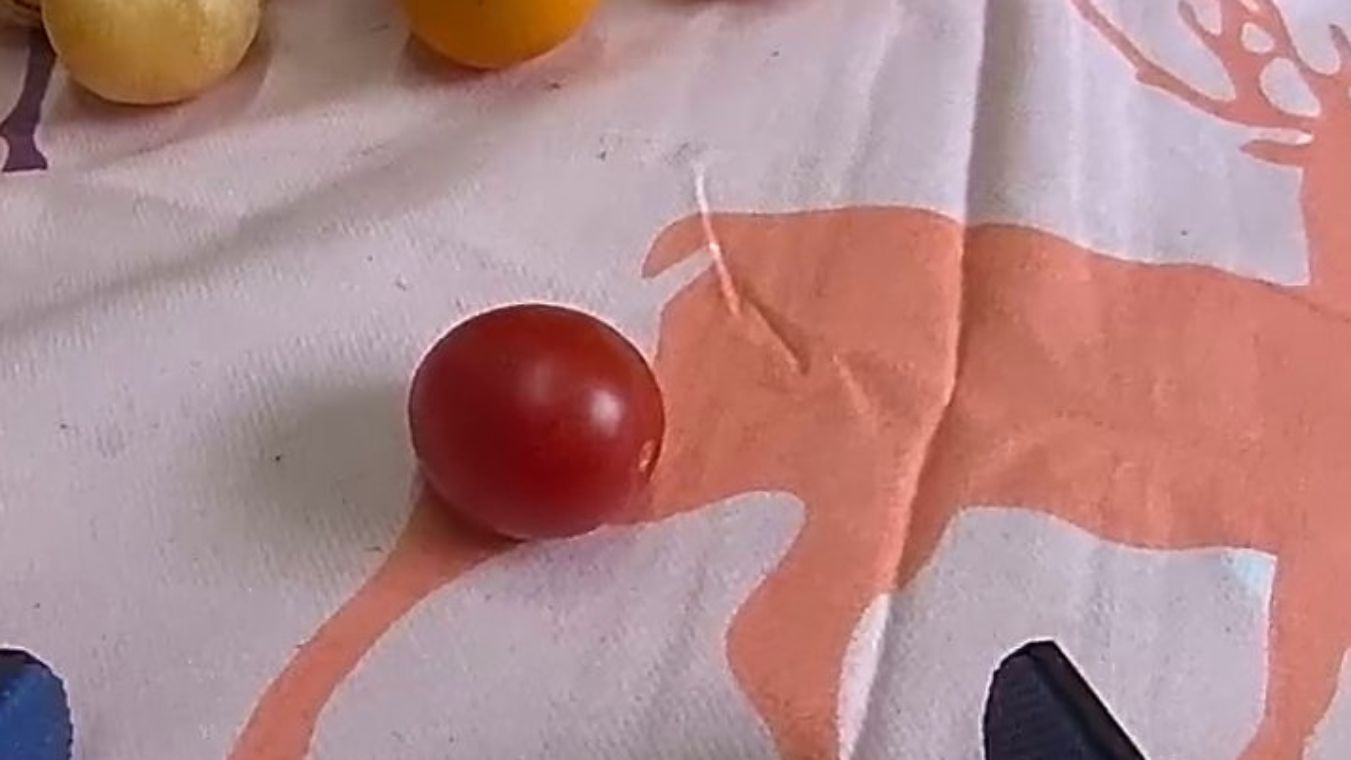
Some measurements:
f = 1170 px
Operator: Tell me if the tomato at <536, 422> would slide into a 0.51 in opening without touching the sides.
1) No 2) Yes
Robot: 1
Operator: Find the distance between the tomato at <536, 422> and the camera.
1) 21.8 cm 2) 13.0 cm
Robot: 2
